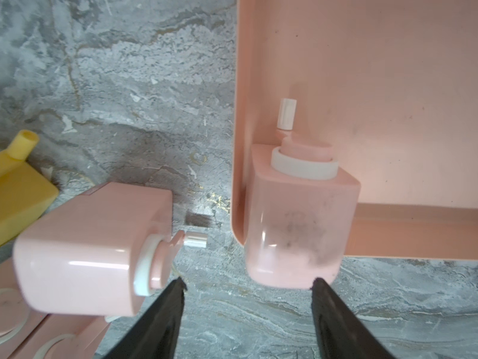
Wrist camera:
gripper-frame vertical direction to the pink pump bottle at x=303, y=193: Up.
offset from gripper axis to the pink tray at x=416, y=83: 12.9 cm right, 7.9 cm up.
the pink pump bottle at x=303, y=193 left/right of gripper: Right.
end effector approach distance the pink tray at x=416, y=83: 10.8 cm.
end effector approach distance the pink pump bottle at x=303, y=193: 2.0 cm.
